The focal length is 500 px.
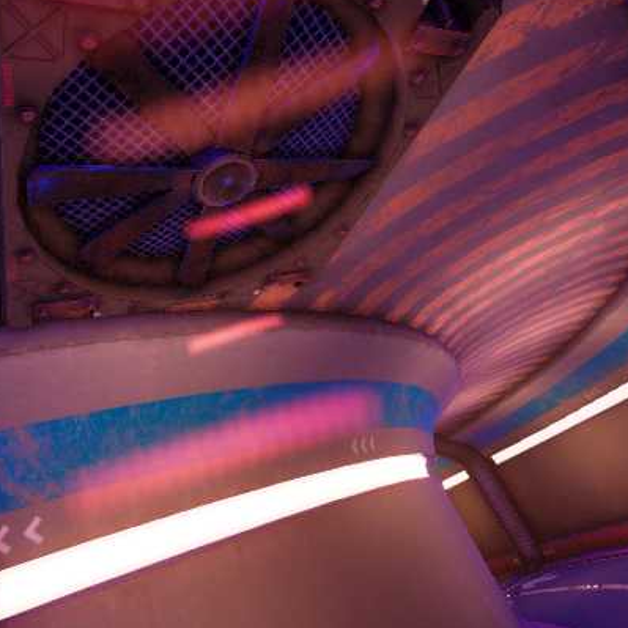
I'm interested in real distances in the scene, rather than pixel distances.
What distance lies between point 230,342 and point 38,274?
4810 millimetres

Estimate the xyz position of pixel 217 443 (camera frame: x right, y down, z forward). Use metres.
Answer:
(-2.22, 2.86, 11.27)

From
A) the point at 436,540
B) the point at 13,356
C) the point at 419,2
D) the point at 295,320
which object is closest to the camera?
the point at 419,2

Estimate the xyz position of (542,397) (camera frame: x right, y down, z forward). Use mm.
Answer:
(15844, 5764, 39337)

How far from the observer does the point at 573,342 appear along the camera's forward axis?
103ft

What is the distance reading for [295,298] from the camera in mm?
11696

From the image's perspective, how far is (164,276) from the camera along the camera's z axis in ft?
26.7

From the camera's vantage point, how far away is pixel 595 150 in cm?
1264

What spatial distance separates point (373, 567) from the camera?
13.5 metres

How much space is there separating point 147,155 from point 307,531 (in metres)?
9.87

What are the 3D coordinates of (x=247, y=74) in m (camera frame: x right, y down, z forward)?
(-0.74, -2.60, 5.25)

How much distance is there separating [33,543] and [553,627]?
26931 mm

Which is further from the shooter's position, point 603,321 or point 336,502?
point 603,321

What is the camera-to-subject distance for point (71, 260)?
6.70 meters

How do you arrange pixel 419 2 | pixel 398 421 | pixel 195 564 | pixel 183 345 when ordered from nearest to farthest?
pixel 419 2
pixel 183 345
pixel 195 564
pixel 398 421

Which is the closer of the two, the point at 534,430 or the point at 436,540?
the point at 436,540

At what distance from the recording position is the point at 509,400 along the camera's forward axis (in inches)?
1574

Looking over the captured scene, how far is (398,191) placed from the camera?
10577mm

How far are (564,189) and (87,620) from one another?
14522 mm

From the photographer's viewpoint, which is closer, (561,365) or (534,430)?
(561,365)

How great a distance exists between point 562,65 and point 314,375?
8.31m

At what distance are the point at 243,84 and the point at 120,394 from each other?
6.34m

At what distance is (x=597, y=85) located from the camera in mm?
10089
